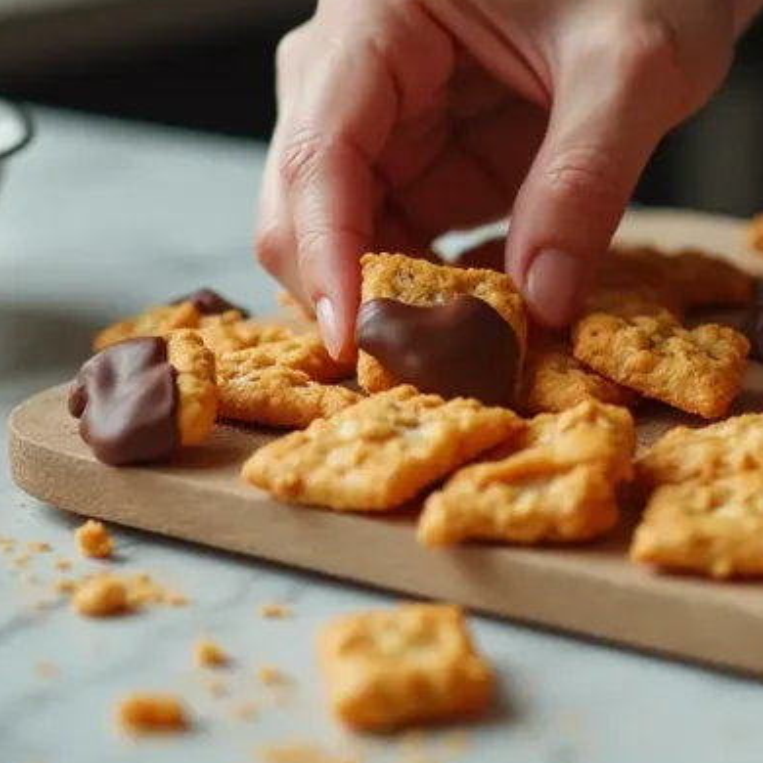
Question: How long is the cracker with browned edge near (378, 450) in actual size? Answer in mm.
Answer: ~60 millimetres

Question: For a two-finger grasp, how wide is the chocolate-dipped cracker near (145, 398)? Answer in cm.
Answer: ~3.3 centimetres

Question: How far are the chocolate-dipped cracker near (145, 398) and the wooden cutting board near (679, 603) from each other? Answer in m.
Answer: ~0.135 metres

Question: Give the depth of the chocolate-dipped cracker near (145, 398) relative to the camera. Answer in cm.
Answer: ~76.0 centimetres

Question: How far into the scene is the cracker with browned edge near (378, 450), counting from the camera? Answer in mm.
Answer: ~742 millimetres

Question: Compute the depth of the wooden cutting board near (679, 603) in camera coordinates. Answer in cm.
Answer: ~69.5 centimetres

